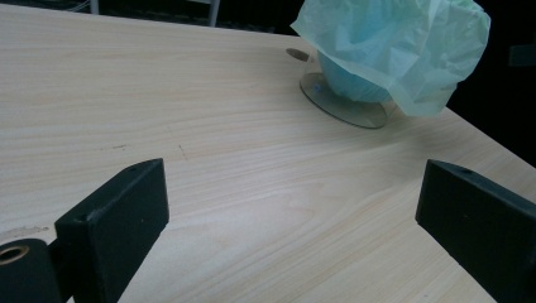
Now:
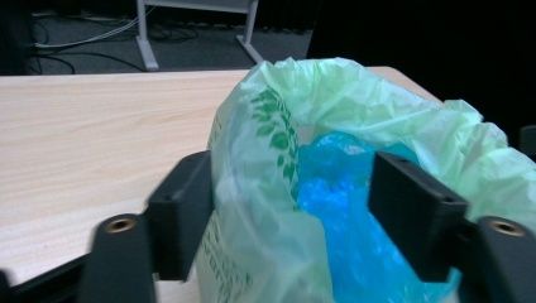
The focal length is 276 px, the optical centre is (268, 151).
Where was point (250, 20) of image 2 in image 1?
[214, 9]
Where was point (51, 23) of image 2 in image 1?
out of view
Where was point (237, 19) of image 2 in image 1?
[198, 13]
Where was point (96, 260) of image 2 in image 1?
on the gripper
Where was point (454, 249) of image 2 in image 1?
on the gripper
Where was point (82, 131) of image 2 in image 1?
out of view
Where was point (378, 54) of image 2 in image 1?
hidden
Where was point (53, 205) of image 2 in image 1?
out of view
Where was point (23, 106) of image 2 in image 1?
out of view
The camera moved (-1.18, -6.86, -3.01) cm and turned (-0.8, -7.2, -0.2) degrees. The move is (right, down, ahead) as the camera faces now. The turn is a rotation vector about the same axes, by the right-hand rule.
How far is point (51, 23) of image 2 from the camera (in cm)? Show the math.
In image 1: out of view, so can't triangulate
Depth by eye ≈ 173.7 cm
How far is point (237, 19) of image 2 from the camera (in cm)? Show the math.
In image 1: (198, 13)
Lens distortion: small
Corrected for the turn = (198, 13) rotated by (0.8, 7.2, 0.2) degrees = (234, 11)
Shift in y = 11 - 19 = -8 px, too small to triangulate
Depth by eye ≈ 233.4 cm
